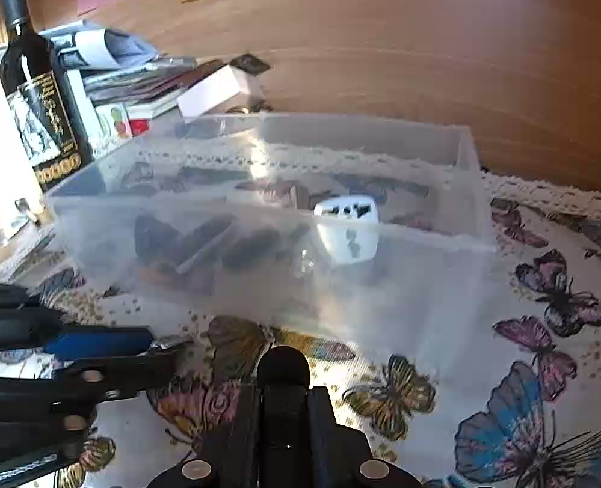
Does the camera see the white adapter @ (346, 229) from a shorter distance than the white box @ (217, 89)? yes
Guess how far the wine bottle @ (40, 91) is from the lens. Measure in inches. 11.1 inches
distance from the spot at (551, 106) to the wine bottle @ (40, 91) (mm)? 519 millimetres
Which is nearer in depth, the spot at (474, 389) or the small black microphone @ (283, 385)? the small black microphone @ (283, 385)
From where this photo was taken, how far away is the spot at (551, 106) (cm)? 31.4 centimetres
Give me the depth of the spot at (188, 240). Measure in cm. 17.4 centimetres
